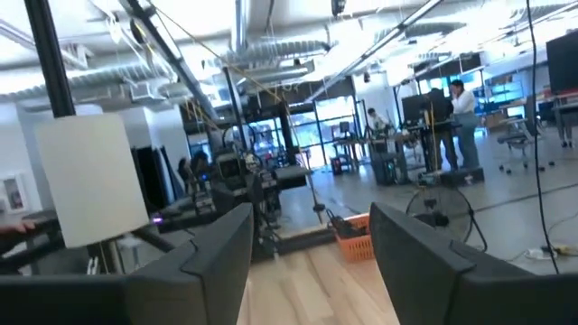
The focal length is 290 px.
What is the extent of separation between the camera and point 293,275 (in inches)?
25.15

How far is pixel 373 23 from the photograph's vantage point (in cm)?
462.5

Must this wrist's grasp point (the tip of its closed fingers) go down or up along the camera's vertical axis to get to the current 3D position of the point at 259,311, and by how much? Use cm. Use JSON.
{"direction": "down", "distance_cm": 24.5}

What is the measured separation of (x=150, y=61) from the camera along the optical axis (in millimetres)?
4588

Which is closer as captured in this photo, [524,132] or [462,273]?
[462,273]

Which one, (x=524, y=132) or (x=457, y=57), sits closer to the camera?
(x=524, y=132)

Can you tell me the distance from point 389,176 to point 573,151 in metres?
2.644

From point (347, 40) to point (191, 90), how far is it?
274.0 centimetres

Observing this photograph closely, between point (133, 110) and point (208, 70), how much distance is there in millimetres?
1459

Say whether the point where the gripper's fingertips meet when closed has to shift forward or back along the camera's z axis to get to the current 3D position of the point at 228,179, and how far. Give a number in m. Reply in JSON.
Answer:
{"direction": "forward", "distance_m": 0.524}

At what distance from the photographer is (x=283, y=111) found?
65.96 inches

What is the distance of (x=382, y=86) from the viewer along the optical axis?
533.7cm

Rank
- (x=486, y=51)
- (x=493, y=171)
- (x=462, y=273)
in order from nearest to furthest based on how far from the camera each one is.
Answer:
(x=462, y=273)
(x=493, y=171)
(x=486, y=51)

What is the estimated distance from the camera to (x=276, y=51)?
4822mm

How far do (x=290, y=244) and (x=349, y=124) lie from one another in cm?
489.6

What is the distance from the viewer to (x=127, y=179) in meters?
0.597

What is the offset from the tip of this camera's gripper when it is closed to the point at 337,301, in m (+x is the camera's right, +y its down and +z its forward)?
(0.079, 0.219, 0.399)

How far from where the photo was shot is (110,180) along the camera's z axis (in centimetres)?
56.8

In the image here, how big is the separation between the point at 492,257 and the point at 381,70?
5814 millimetres

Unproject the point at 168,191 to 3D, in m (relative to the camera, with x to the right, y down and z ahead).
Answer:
(-1.996, 0.464, 4.990)

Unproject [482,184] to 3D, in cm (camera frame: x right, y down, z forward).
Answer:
(268.5, 27.3, 396.9)

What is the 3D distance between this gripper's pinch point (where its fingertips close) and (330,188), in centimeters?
552.9

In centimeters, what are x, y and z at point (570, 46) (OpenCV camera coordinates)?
(330.3, -137.1, 339.1)

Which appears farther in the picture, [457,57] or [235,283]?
[457,57]

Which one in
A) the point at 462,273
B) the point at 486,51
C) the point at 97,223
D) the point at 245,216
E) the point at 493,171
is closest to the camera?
the point at 462,273

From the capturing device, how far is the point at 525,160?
4482 mm

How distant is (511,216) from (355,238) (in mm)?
2948
